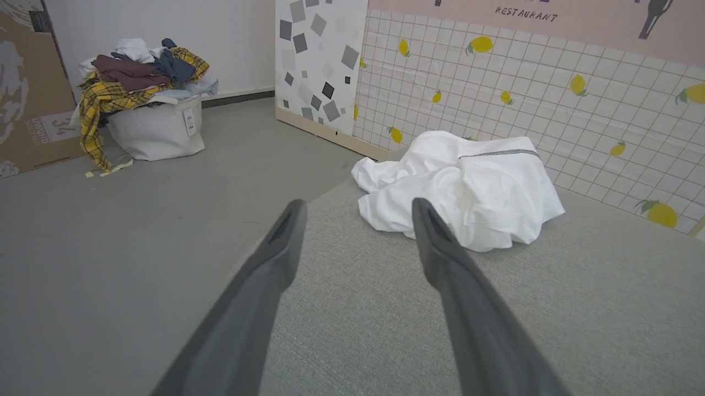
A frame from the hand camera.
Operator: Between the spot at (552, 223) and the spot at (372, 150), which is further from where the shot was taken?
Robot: The spot at (372, 150).
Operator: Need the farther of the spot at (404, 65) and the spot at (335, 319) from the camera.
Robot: The spot at (404, 65).
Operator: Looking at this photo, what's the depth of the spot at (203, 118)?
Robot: 156.4 cm.
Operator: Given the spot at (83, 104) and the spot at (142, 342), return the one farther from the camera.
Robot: The spot at (83, 104).
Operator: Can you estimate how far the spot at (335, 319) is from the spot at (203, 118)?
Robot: 166.4 cm.
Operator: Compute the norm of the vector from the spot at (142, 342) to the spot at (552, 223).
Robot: 78.8 cm.
